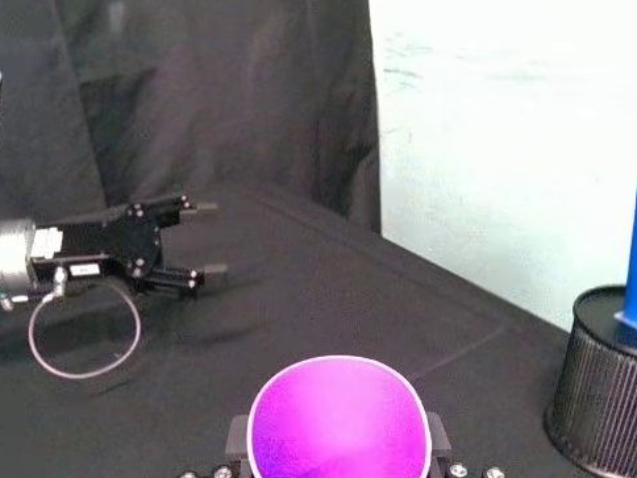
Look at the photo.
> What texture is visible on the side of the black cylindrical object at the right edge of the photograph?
Vertical ribs
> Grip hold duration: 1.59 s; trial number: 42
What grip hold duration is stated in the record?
The stated grip hold duration is 1.59 s.
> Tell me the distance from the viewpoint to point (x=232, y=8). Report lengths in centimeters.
81.4
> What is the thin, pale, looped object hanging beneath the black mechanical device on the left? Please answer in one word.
Cable
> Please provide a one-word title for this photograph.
Robotics
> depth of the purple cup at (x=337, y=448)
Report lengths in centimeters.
16.6
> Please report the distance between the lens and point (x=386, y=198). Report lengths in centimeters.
111.0
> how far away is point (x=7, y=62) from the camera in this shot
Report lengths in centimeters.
68.7
